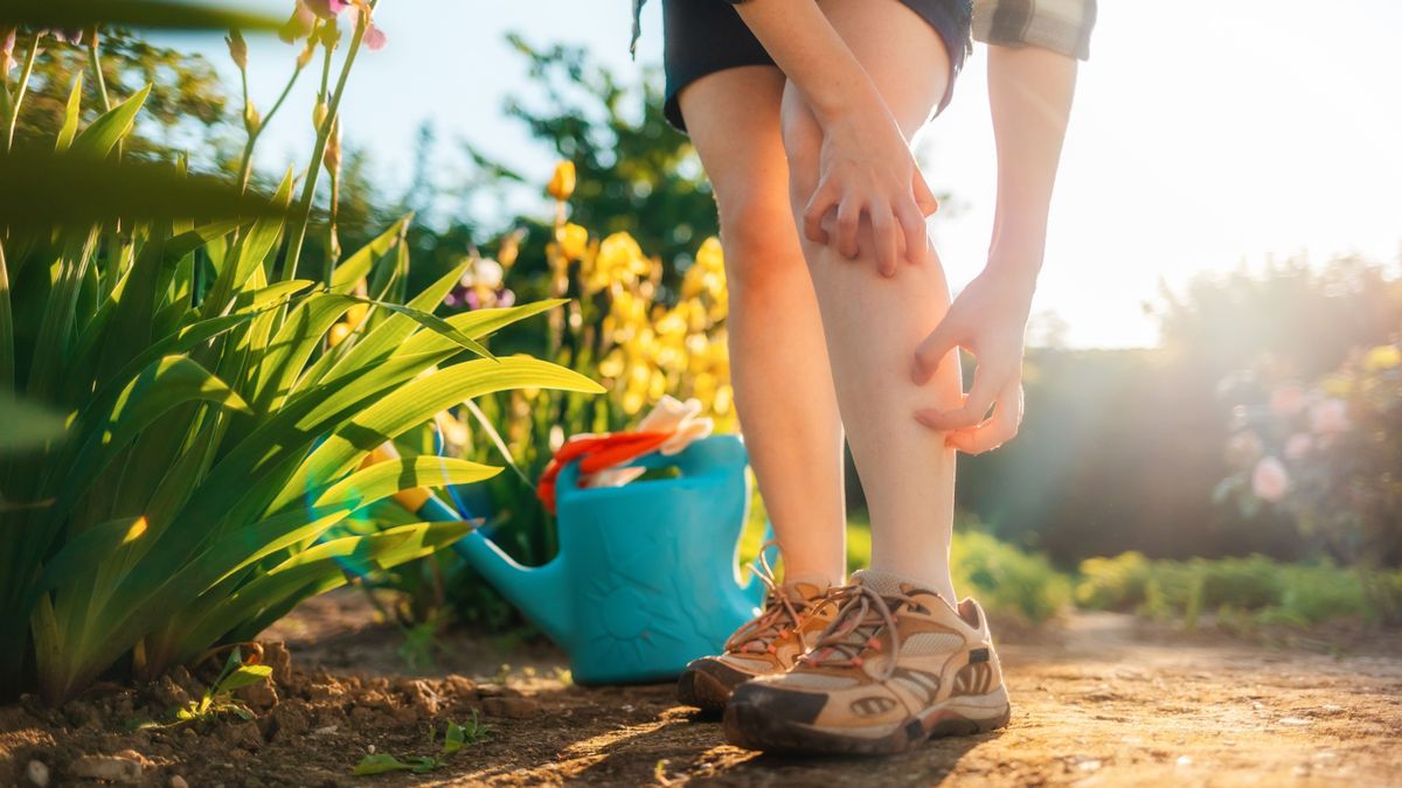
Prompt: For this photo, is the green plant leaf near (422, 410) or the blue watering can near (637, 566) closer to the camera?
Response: The green plant leaf is the nearer one.

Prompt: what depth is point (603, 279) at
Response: Point (603, 279) sits about 262 cm away.

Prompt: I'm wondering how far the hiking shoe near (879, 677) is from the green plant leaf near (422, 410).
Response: Roughly 48 cm in a straight line.

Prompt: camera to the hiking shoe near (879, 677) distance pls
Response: It's roughly 124 cm from the lens.

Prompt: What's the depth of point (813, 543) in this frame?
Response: Depth: 155 cm.

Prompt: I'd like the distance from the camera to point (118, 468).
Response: It's about 131 cm away.

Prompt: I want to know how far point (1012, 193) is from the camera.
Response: The depth is 140 cm.

